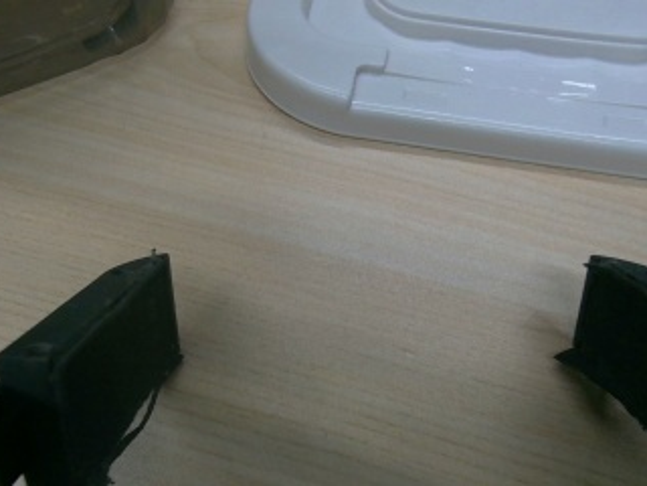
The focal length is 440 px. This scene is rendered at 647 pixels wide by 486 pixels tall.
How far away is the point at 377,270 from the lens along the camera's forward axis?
0.107 m

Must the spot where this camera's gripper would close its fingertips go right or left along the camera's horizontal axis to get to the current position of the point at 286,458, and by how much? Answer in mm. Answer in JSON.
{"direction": "left", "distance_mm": 19}

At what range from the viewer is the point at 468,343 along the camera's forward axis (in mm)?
98

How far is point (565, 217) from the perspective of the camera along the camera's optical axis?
11.2 cm

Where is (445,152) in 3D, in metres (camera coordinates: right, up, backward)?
(0.035, 0.025, -0.123)

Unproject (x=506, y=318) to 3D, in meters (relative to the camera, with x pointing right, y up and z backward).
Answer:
(0.042, -0.018, -0.100)

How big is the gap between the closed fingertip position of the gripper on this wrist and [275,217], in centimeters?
2.7

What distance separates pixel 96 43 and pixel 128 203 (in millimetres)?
64

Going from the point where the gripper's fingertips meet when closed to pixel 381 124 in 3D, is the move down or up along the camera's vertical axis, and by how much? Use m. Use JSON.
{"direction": "up", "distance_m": 0.039}

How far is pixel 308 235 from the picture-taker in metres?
0.112

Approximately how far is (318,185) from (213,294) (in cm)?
4.0

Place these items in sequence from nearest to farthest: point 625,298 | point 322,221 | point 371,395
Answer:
point 625,298, point 371,395, point 322,221

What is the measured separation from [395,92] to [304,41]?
0.031 m

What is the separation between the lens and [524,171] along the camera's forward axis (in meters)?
0.119

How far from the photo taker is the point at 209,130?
0.423 ft

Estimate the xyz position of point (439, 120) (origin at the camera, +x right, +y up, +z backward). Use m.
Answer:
(0.031, 0.032, -0.116)

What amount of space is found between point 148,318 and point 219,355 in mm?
29

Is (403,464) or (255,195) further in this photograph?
(255,195)

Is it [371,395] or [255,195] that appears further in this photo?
[255,195]

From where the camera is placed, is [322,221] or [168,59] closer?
[322,221]

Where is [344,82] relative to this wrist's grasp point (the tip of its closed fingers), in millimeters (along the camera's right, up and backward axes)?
(-6, 50, -7)

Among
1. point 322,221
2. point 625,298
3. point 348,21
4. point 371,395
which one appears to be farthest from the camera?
point 348,21

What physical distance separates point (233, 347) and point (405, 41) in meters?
0.103

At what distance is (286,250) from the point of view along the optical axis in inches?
4.35

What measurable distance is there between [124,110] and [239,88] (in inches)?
1.38

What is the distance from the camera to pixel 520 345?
0.098 meters

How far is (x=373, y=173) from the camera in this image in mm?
120
